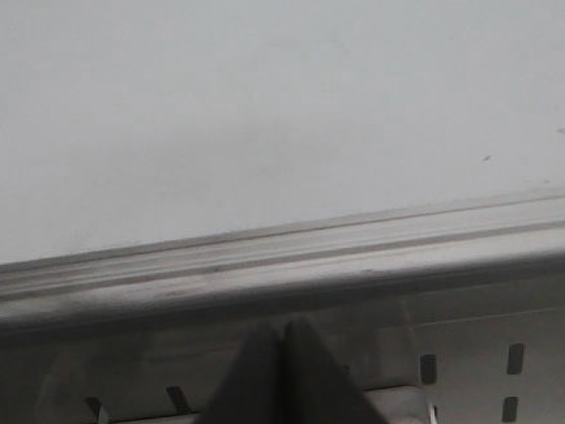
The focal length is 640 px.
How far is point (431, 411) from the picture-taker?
0.954 feet

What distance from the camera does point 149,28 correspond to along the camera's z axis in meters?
0.20

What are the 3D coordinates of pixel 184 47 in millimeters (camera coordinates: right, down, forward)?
(-30, -51, 197)

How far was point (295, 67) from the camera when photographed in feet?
0.65

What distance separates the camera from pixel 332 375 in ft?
0.30

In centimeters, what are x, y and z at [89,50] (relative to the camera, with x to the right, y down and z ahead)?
(-6.0, -5.0, 19.7)

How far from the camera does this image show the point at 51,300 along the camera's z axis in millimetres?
205

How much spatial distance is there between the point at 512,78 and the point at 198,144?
0.330 feet

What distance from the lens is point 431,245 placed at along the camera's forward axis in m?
0.20

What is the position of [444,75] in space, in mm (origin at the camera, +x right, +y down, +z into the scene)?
(51, -43, 200)

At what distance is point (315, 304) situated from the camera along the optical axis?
0.710 ft

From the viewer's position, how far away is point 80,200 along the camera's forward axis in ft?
0.67

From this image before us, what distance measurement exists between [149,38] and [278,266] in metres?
0.08

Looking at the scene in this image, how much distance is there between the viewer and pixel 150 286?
8.03 inches

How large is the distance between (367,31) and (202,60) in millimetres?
52

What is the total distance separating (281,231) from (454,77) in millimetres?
73

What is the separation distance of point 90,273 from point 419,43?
0.416ft

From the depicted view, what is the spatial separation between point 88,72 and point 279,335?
126 millimetres
